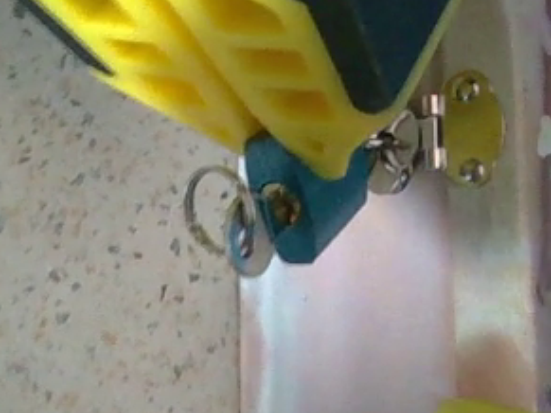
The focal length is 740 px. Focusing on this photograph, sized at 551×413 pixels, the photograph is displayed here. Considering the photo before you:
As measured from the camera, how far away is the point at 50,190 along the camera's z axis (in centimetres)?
16.9

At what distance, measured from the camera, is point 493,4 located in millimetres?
144

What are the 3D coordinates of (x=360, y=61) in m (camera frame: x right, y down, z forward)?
(0.010, -0.017, 0.089)

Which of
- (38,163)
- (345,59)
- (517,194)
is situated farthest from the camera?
(38,163)

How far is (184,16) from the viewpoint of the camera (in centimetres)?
9.2

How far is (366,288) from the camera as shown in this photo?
166 mm

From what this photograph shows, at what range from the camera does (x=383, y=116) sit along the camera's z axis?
0.104 meters

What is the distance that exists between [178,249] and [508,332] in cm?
8.5

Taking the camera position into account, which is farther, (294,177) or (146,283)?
(146,283)

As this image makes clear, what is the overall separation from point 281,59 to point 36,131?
90mm

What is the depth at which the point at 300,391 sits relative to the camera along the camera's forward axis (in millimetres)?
186

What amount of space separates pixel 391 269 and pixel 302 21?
0.086 meters

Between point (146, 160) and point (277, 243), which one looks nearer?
point (277, 243)

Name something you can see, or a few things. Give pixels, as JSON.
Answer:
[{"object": "thin wire ring", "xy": [199, 207]}]

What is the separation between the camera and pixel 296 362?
18.7 cm

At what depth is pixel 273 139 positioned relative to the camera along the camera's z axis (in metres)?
0.124

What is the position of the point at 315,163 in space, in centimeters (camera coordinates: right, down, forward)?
(0.6, -0.7, 12.6)

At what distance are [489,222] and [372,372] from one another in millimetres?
44
